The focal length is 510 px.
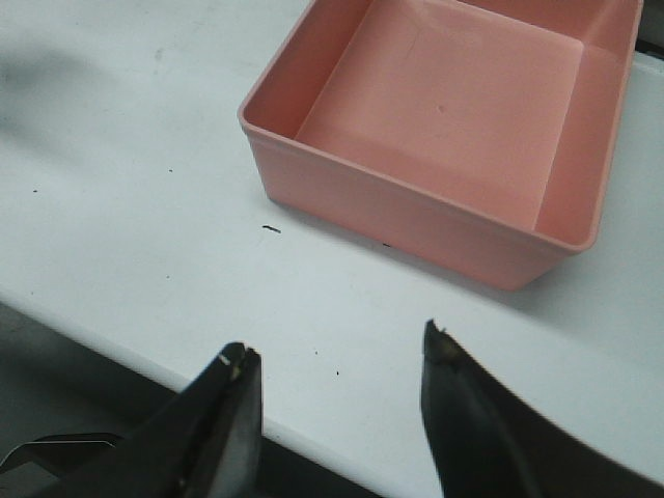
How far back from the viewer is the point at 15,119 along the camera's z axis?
44.8 cm

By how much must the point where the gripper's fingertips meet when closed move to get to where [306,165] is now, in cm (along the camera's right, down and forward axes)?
(-1.8, -8.0, 22.8)

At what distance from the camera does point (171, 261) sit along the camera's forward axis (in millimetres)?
395

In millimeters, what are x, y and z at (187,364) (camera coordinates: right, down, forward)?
(-99, 90, 360)

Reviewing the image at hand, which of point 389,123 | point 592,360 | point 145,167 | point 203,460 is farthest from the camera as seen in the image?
point 389,123

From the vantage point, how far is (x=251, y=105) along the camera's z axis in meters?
0.35

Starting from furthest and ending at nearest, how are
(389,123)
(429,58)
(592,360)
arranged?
(429,58), (389,123), (592,360)

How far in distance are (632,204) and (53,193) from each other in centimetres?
48.1

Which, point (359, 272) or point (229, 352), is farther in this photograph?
point (359, 272)

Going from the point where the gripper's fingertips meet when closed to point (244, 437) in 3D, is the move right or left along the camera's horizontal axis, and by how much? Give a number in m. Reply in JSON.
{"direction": "left", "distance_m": 0.019}

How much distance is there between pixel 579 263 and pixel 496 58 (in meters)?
0.22

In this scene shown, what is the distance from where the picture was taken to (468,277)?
39.8cm

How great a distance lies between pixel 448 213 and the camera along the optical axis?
1.064ft

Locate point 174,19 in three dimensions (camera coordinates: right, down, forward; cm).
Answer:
(-15.3, -21.6, 51.2)

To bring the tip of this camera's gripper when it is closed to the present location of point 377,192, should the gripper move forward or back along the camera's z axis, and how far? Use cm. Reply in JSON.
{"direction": "forward", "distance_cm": 22.2}

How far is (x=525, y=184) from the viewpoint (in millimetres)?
440

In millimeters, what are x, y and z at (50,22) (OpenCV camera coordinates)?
(-271, -209, 501)

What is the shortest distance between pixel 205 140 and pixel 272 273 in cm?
14.0

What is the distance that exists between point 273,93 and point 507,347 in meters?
0.25

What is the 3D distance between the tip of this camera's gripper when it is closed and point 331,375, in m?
0.25

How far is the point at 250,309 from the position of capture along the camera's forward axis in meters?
0.38

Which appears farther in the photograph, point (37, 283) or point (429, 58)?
point (429, 58)

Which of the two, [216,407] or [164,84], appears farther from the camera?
[164,84]

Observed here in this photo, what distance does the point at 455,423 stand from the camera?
0.09 meters

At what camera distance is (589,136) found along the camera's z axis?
0.39 meters

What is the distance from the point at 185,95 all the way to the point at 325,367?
0.28 m

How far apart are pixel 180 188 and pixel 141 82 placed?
123 millimetres
